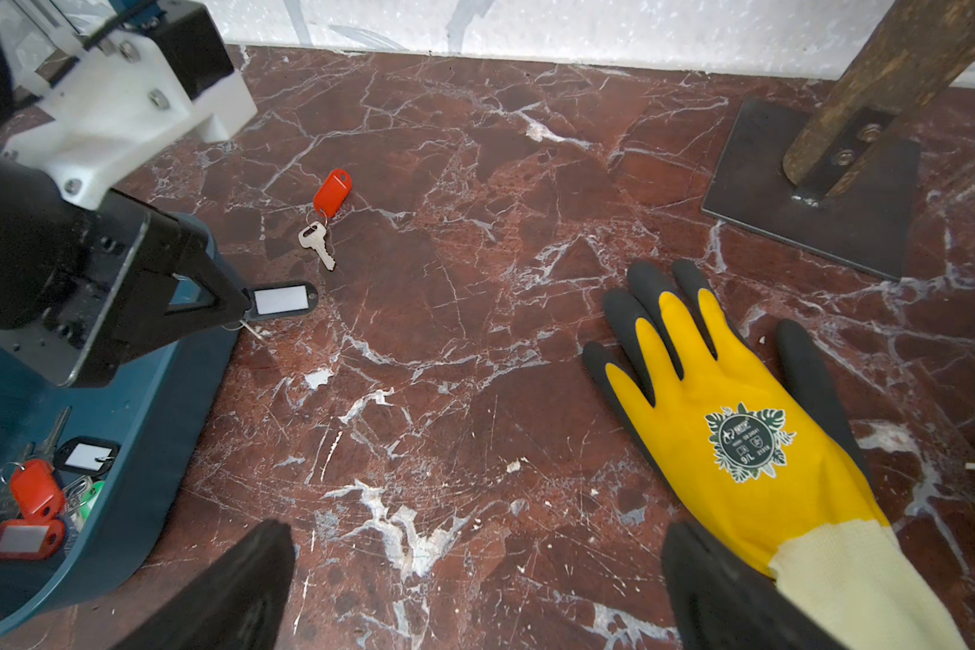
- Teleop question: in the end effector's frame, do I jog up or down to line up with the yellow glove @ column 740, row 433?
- Move down.
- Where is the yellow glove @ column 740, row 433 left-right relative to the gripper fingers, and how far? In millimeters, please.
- From here, 154 mm right.
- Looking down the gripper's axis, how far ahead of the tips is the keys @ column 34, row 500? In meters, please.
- Approx. 0.123 m.
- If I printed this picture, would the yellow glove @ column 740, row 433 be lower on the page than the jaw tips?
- No.
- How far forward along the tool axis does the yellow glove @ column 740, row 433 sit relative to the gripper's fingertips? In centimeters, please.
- 11.5 cm or so.
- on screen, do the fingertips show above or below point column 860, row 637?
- The fingertips appear above point column 860, row 637 in the 2D image.
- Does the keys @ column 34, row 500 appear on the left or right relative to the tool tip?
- Left for the keys @ column 34, row 500.
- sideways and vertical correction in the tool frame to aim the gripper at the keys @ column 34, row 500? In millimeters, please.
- The gripper should go 307 mm left and 140 mm down.
